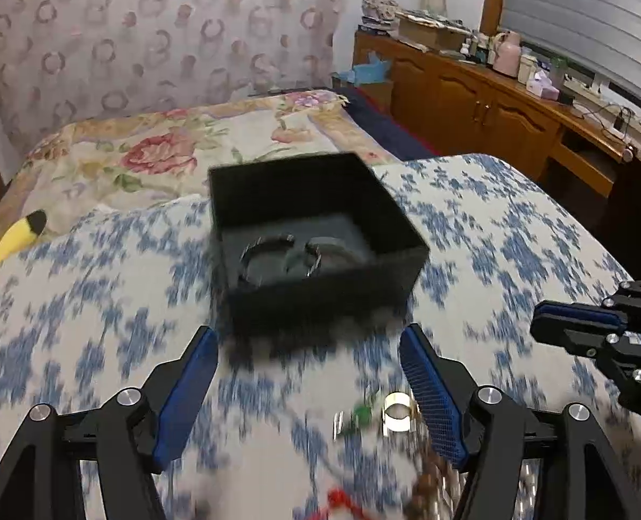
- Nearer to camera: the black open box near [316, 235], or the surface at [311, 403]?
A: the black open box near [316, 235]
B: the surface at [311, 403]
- B
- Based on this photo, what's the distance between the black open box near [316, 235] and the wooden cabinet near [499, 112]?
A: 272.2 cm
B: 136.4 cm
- B
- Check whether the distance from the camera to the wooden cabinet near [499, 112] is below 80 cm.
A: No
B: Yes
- A
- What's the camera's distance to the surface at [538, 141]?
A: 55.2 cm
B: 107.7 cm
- B
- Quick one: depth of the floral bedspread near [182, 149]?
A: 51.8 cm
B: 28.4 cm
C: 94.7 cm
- C
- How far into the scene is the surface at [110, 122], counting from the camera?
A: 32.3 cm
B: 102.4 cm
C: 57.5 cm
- B
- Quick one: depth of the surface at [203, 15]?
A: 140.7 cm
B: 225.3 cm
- A
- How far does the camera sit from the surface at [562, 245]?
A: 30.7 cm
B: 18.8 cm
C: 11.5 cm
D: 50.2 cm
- A
